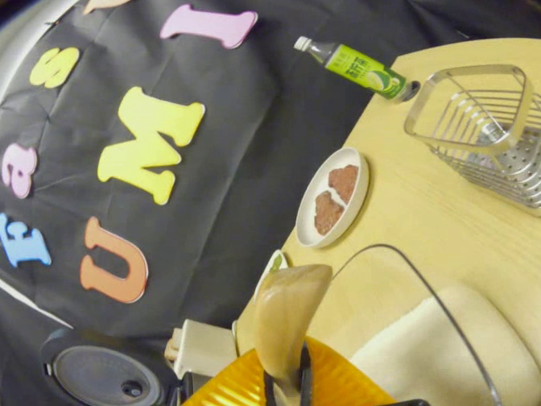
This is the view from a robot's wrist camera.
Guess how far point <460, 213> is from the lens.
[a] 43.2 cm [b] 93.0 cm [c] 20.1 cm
[c]
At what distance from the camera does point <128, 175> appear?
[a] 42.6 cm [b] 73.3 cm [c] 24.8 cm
[b]
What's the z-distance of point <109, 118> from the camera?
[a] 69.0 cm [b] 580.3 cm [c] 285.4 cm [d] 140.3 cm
[a]
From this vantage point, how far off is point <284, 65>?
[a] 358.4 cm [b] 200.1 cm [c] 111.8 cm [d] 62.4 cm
[d]
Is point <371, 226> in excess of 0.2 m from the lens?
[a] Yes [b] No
[a]
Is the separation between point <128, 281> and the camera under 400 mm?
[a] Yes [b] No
[b]
